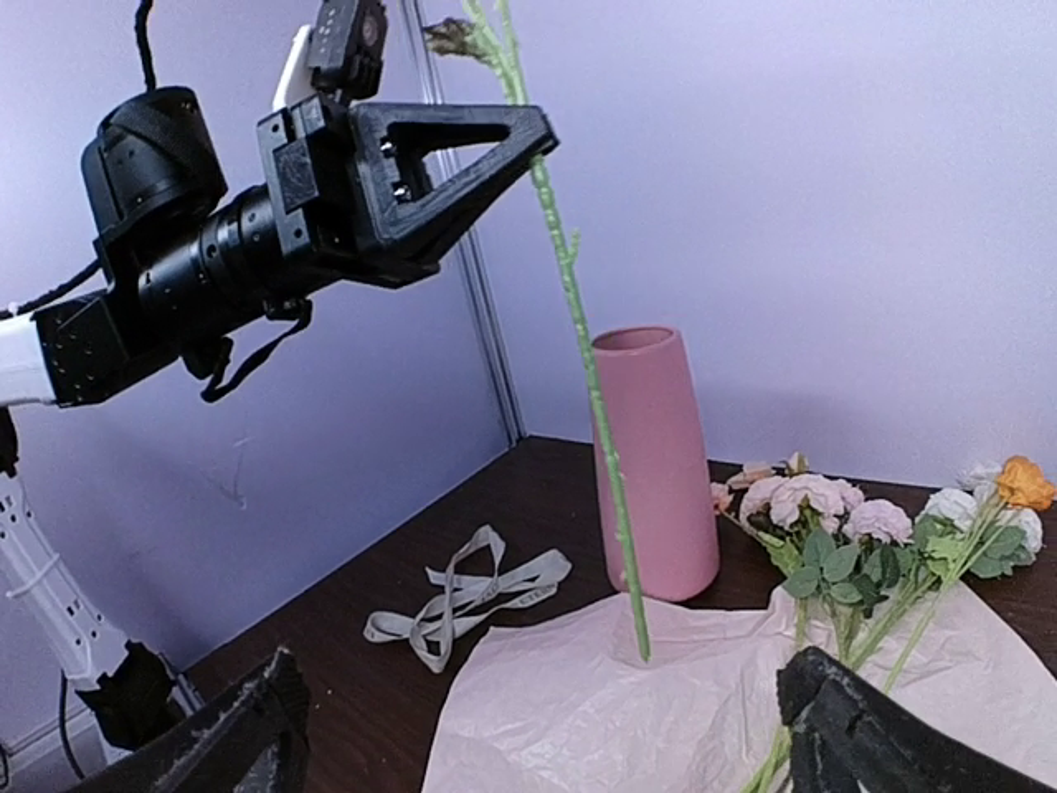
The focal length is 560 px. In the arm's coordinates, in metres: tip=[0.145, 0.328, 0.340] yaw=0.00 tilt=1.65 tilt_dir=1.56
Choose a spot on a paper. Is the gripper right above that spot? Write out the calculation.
Paper: pixel (555, 709)
Going straight down, the gripper lands: below the image
Error right in the image: about -0.058 m
Error up in the image: about 0.235 m
Image right, in the arm's axes = (cos(yaw), sin(yaw)) = (cos(0.00), sin(0.00)) = (1.000, 0.000)
Image up, in the arm's axes = (-sin(yaw), cos(yaw)) = (0.000, 1.000)
Move = error right * image right + error up * image up = -0.058 * (1.000, 0.000) + 0.235 * (0.000, 1.000) = (-0.058, 0.235) m
New position = tip + move = (0.145, 0.328) + (-0.058, 0.235) = (0.087, 0.563) m
Distance to move = sqrt((-0.058)^2 + 0.235^2) = 0.242 m
Lined up (within 0.02 m)? 0.242 >= 0.02, so no
